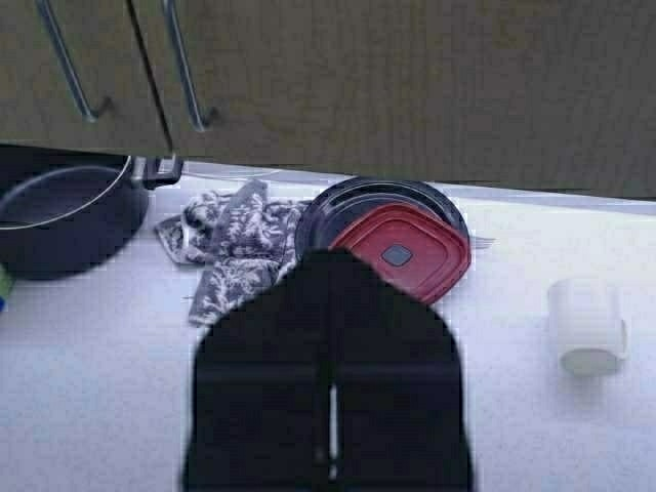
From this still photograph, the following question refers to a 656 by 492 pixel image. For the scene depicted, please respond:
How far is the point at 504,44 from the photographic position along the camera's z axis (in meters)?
0.30

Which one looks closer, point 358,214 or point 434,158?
point 434,158

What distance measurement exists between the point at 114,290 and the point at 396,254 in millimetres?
319

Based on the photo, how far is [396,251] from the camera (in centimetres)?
74.6

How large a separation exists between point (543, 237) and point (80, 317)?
1.748 ft

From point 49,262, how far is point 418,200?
1.376 feet

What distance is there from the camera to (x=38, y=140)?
0.40m

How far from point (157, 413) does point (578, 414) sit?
1.330 ft

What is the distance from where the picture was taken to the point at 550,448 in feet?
2.00

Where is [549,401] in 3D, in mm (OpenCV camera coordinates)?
(184, 169, 642)

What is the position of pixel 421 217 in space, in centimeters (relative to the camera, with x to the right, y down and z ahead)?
(7.0, -1.2, 76.6)

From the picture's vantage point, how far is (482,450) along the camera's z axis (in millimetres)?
609

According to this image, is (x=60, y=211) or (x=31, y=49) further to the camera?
(x=60, y=211)

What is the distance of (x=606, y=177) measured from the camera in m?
0.34

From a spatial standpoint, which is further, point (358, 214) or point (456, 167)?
point (358, 214)

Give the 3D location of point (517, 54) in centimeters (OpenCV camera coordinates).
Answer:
(7.1, -7.9, 30.1)

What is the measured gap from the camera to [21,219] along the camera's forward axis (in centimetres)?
80.2

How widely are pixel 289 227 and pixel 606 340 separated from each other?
0.36m

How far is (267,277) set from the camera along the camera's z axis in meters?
0.71

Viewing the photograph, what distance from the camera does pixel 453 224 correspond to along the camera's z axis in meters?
0.77

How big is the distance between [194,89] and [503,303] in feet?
1.57
